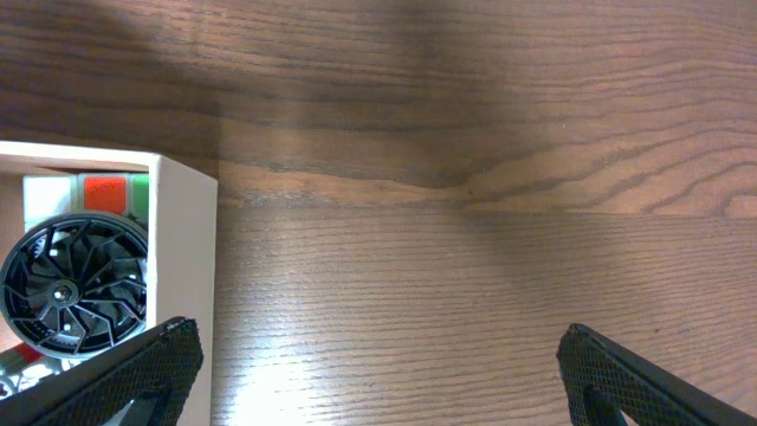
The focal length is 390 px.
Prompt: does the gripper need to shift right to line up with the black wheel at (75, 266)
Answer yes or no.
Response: No

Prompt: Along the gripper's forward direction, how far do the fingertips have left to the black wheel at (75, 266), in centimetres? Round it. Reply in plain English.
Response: To be level with the black wheel at (75, 266), the gripper must still advance 4 cm.

